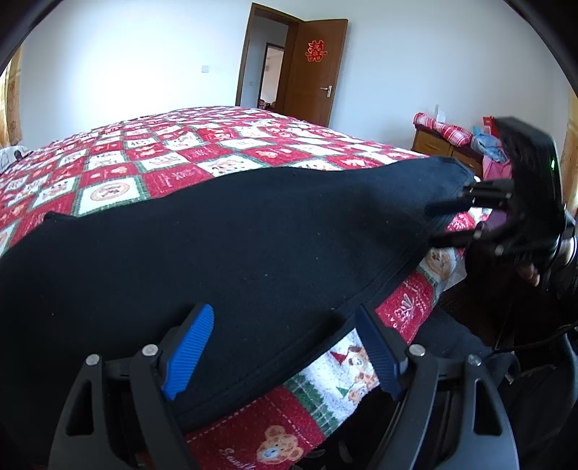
Need depth of the wooden cabinet @ (437,144) from the camera. Answer: 121.9 cm
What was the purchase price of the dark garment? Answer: The price of the garment cannot be determined from the photo.
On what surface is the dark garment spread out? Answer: It is spread out on a bed with a patterned cover.
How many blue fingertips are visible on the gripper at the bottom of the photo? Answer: Two blue fingertips.
What's the depth of the surface at (214,244) in this frame? Answer: 14.0 cm
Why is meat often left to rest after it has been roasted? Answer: Resting allows the juices to redistribute, so that less is lost when the meat is carved.
Check whether the distance from the camera to the surface at (385,277) is below 10 cm. Answer: no
How far does the brown door @ (318,68) lie from the point of view of this shot? Answer: 206.4 cm
